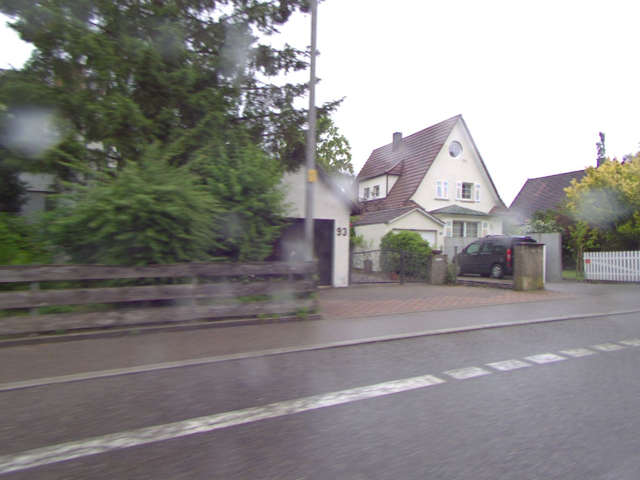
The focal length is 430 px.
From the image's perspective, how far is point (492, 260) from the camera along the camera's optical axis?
19.0m

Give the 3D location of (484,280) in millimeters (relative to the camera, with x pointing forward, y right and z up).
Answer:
(13692, 5025, -1211)

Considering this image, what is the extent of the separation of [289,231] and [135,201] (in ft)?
25.6

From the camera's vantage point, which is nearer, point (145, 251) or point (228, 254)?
point (145, 251)

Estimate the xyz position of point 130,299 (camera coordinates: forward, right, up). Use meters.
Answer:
(6.48, -2.90, -0.88)

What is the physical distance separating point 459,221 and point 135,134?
3270cm

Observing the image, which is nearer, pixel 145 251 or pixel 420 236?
pixel 145 251

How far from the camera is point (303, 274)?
23.7 ft

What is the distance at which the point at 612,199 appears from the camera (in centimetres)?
1642

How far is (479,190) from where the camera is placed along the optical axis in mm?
32757

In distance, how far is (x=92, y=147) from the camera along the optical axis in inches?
334

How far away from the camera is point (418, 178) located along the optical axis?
3060cm

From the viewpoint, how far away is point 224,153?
780cm

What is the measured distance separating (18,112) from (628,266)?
61.0 feet

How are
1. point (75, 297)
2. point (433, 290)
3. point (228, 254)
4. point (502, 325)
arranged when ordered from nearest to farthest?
point (75, 297) → point (502, 325) → point (228, 254) → point (433, 290)

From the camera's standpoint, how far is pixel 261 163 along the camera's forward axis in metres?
8.51

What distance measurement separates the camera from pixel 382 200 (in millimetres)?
27755

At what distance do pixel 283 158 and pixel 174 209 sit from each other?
486 centimetres

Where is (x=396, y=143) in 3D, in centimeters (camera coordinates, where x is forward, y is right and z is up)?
(3785, 658, 798)

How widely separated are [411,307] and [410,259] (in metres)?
9.16

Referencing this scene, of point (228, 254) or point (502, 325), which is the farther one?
point (228, 254)

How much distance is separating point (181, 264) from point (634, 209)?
1623cm

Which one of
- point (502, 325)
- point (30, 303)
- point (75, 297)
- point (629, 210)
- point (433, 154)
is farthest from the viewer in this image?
point (433, 154)
